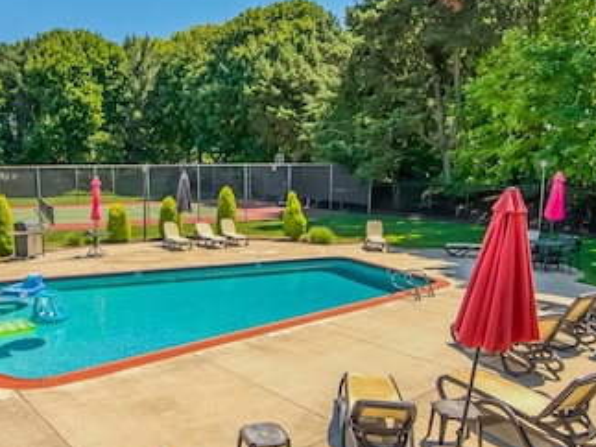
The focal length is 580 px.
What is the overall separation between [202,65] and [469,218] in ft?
85.8

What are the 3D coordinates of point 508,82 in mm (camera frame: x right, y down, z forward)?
(7830, -5341, 24304)

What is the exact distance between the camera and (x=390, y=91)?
30.1m

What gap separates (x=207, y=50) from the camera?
51.9 meters

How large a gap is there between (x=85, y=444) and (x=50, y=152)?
143ft

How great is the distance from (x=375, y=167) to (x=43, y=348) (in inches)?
848

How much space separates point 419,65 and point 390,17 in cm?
330

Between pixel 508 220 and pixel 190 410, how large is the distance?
426cm

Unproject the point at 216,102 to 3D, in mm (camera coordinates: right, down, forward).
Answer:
(-6214, -8954, 43406)

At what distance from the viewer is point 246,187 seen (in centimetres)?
2974

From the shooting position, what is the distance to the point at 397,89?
30143 mm

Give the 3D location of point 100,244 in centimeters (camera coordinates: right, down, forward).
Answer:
(-745, 78, 2094)

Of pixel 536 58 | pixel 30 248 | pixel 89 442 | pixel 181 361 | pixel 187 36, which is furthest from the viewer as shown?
pixel 187 36

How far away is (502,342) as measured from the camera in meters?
5.40

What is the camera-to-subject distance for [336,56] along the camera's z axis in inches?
1284

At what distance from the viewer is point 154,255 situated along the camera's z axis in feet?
62.6

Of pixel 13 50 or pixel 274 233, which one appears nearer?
pixel 274 233

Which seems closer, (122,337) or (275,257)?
(122,337)

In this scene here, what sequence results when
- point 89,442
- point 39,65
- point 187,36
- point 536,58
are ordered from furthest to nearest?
point 187,36
point 39,65
point 536,58
point 89,442

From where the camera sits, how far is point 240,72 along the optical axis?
4264 cm

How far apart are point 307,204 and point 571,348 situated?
26.0 metres

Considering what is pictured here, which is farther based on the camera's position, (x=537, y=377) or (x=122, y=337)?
(x=122, y=337)

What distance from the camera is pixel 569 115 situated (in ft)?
70.6
